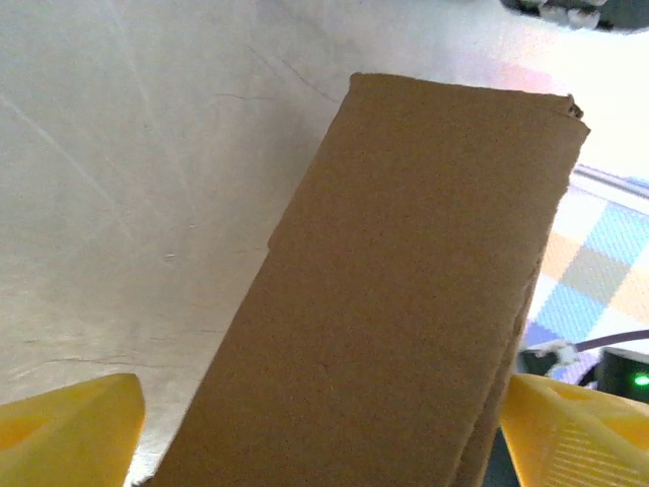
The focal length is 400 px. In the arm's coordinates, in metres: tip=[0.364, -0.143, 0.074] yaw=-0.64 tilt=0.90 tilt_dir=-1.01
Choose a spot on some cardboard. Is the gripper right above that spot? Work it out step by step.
Cardboard: at (361, 365)
Spot straight below the gripper: (180, 283)
Gap right in the image ~ 0.001 m
Gap up in the image ~ 0.020 m (measured parallel to the ground, though from here the point appears below the landing spot)
Image right, in the arm's axes = (cos(yaw), sin(yaw)) = (cos(-0.64), sin(-0.64)) = (0.802, -0.597)
Image up, in the arm's axes = (-sin(yaw), cos(yaw)) = (0.597, 0.802)
Move = gap right * image right + gap up * image up = 0.001 * (0.802, -0.597) + 0.020 * (0.597, 0.802) = (0.013, 0.015) m
Goal = tip + move = (0.364, -0.143) + (0.013, 0.015) = (0.377, -0.128) m
Distance to move = sqrt(0.013**2 + 0.015**2) = 0.01985 m
Lined up (within 0.02 m)? 0.01985 < 0.02, so yes
